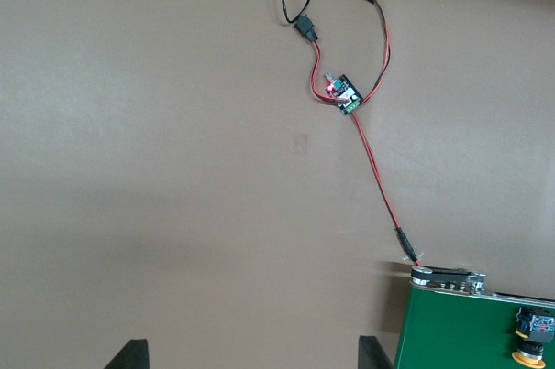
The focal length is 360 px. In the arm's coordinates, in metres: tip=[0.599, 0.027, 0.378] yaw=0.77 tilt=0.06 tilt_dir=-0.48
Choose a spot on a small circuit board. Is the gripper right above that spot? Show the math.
Small circuit board: pixel (339, 88)
Going straight down, the gripper lands at: (267, 216)
Gap right in the picture ~ 0.109 m
Gap up in the picture ~ 0.188 m
Picture right, in the arm's axes = (cos(yaw), sin(yaw)) = (cos(0.77), sin(0.77)) = (0.718, 0.696)
Picture up, in the arm's axes = (-sin(yaw), cos(yaw)) = (-0.696, 0.718)
Move = gap right * picture right + gap up * picture up = 0.109 * (0.718, 0.696) + 0.188 * (-0.696, 0.718) = (-0.053, 0.211) m
Goal = tip + move = (0.599, 0.027) + (-0.053, 0.211) = (0.546, 0.238) m
Length of the move = sqrt((-0.053)**2 + 0.211**2) = 0.218 m
Lined up (within 0.02 m)? 0.218 >= 0.02, so no
